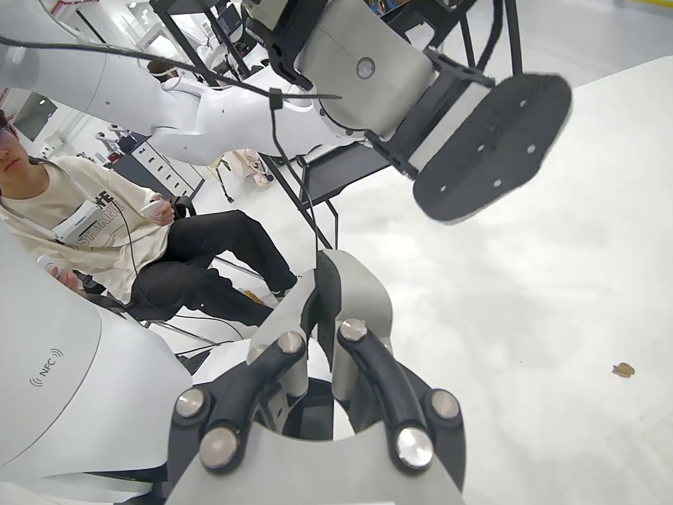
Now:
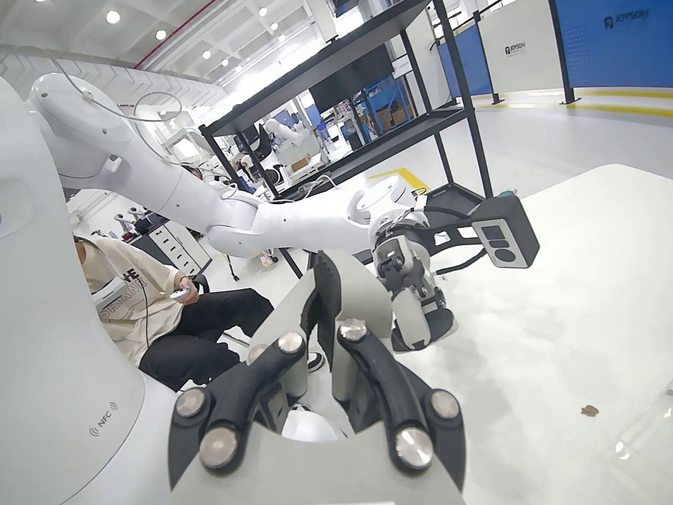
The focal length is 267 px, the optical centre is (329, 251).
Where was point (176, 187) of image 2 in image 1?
[101, 78]
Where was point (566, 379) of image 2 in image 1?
[599, 328]
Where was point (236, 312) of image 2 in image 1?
[226, 236]
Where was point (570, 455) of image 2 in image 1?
[593, 421]
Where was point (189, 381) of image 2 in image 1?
[183, 304]
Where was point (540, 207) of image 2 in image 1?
[588, 105]
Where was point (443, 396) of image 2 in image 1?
on the gripper
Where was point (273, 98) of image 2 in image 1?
out of view
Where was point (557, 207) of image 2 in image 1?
[610, 106]
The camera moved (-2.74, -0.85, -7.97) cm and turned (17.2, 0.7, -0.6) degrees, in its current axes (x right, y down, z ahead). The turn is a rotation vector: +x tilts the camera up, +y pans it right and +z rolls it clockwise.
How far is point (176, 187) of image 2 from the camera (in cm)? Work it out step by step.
Match in image 1: (101, 78)
Lens distortion: too large to triangulate
Estimated depth ≈ 41.2 cm
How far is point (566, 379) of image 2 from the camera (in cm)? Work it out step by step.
Match in image 1: (599, 328)
Lens distortion: too large to triangulate
Estimated depth ≈ 25.5 cm
